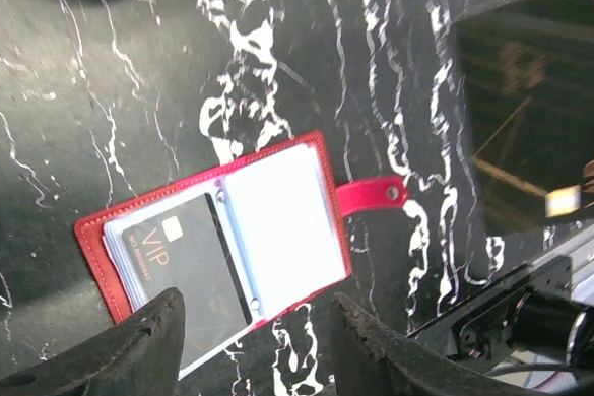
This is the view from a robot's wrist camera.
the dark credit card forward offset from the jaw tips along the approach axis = 2.6 in.
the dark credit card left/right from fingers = Left by 1.6 in.
